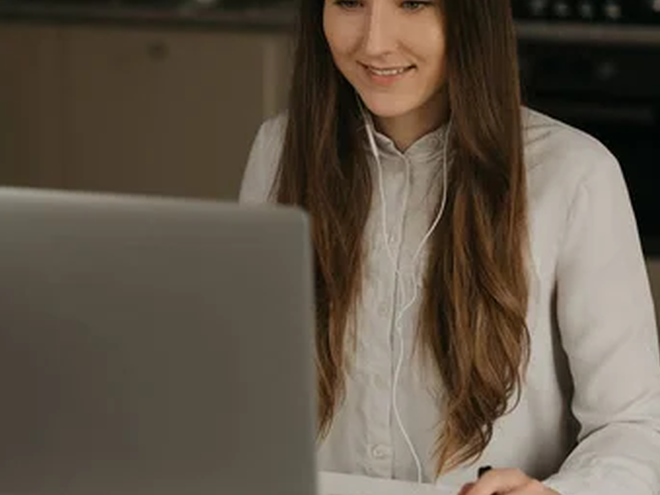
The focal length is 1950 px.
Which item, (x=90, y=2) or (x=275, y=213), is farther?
(x=90, y=2)

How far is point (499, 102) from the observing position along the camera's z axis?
6.95ft

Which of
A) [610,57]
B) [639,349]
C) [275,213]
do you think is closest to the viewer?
[275,213]

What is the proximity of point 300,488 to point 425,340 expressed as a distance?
31.2 inches

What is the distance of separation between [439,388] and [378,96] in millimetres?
337

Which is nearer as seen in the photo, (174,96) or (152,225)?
(152,225)

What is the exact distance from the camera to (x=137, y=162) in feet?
15.1

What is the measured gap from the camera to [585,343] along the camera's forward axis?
2.09 metres

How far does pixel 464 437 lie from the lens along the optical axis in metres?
2.14

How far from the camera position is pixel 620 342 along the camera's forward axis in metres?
2.07

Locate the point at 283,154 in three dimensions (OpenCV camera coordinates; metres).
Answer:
(-0.05, -0.11, 2.26)

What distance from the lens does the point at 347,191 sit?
2.24 metres

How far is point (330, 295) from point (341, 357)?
72 mm

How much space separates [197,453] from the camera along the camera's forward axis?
4.68ft

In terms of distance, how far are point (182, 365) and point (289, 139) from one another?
0.86 m

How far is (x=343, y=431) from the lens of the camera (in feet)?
7.34

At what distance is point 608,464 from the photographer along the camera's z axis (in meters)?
1.94

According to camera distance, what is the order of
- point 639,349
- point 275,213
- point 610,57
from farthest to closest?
point 610,57, point 639,349, point 275,213

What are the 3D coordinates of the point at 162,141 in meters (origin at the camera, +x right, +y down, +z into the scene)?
(-0.39, -0.25, 4.55)

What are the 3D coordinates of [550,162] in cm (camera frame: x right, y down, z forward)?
(24, -9, 217)

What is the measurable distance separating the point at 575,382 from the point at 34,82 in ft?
9.03

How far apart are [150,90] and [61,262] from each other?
312 cm

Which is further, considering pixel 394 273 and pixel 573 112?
pixel 573 112
